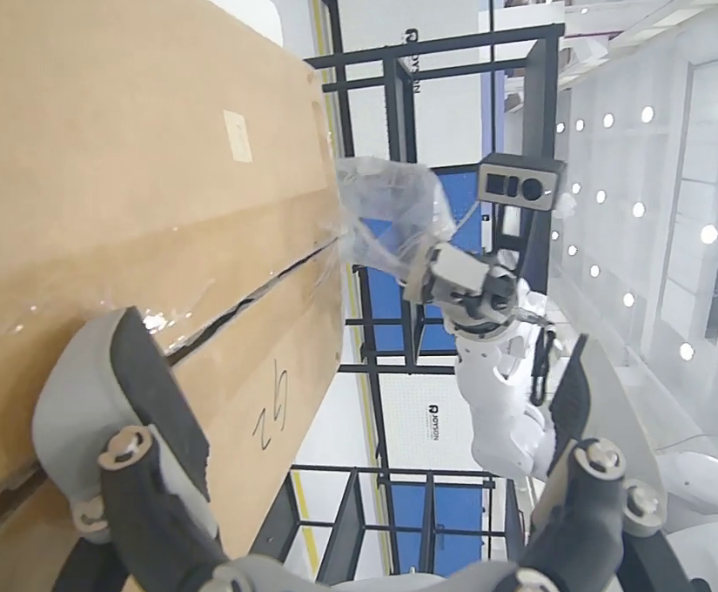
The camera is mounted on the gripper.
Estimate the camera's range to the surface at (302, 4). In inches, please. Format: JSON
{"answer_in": 100}
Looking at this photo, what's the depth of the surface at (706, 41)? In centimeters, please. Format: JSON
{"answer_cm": 374}
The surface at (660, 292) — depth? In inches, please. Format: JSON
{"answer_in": 179}
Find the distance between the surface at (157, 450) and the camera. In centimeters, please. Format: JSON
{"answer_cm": 8}
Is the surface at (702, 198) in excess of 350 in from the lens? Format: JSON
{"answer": false}
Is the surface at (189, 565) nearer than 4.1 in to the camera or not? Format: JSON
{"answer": true}
